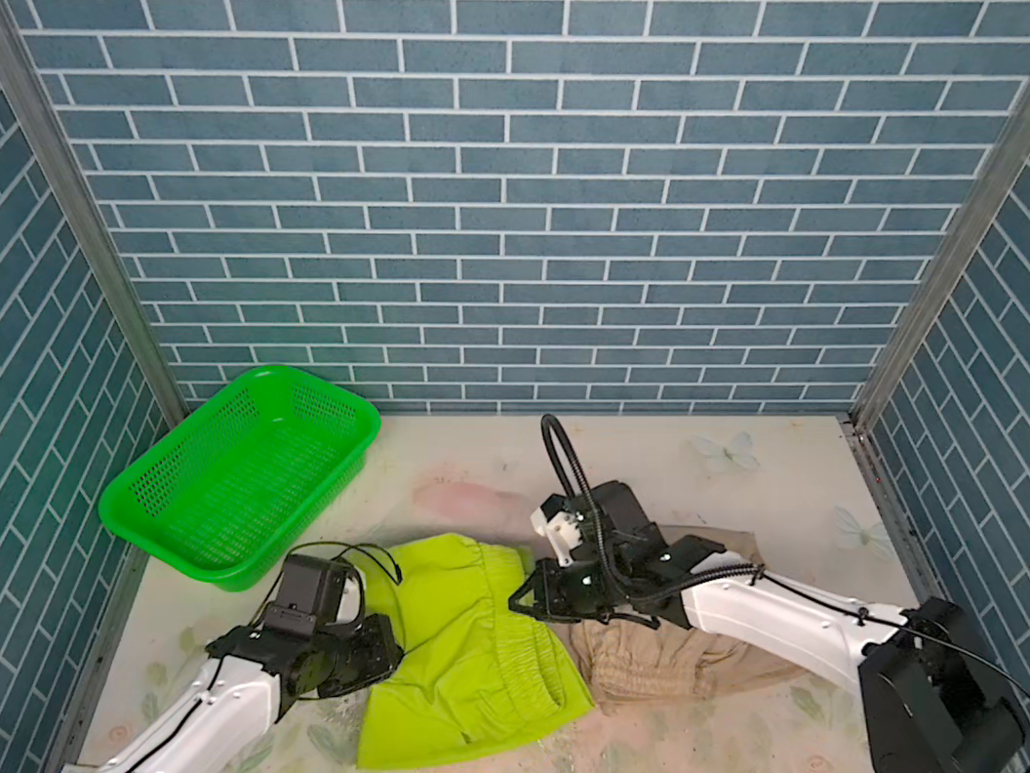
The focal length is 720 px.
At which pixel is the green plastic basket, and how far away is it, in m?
(233, 479), 1.158 m
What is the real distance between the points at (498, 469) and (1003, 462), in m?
0.701
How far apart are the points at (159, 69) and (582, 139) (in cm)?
51.9
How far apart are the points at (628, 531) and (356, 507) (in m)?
0.543
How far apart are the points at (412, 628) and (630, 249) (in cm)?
61.6
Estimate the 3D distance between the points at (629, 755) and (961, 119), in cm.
89.5
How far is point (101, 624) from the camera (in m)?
1.041
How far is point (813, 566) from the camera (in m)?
1.069
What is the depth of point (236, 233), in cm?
102.4
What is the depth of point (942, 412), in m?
1.079
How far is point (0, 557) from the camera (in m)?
0.822
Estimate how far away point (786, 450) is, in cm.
123.1
